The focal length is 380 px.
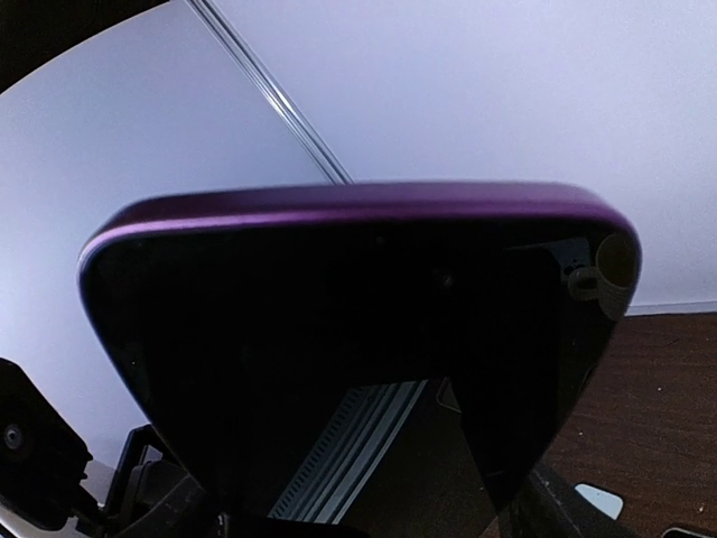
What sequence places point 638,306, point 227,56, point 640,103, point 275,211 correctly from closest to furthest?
point 275,211
point 640,103
point 638,306
point 227,56

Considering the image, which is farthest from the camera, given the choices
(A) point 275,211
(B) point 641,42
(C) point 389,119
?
(C) point 389,119

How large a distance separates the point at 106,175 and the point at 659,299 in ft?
3.04

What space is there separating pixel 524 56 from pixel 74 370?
0.81 metres

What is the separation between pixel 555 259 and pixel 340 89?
68.9 cm

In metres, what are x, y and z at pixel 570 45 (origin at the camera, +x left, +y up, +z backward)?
(-0.247, 0.264, -0.355)

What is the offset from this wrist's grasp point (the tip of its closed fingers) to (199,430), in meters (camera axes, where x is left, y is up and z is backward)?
(0.028, 0.029, 0.040)

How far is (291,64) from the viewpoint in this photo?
2.203 feet

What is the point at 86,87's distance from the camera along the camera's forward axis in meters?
0.50

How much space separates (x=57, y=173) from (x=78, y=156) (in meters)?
0.05

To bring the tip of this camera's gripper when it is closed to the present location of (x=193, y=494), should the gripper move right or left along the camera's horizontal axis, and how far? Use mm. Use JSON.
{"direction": "left", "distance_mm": 38}

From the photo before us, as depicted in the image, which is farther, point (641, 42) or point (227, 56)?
point (227, 56)

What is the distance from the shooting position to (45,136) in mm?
462

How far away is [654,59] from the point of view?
0.29 meters

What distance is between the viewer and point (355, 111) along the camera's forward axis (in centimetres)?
66.0

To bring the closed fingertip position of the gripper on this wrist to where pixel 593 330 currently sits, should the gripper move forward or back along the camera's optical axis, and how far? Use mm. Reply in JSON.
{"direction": "back", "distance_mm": 46}

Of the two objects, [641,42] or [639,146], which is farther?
[639,146]

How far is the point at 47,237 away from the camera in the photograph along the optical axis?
1.524ft

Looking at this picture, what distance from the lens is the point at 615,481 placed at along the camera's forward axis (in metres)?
0.33

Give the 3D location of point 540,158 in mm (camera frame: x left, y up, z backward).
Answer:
(-252, 154, -488)

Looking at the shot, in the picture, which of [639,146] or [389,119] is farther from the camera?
[389,119]

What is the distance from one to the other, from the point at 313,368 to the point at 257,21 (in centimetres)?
80.6

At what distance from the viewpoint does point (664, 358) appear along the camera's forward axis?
1.316ft

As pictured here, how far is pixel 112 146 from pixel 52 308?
29.2 centimetres

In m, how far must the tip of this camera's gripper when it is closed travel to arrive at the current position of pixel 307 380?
0.06

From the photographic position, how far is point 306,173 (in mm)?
761

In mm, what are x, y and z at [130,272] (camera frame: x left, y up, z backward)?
(27, -1, -39)
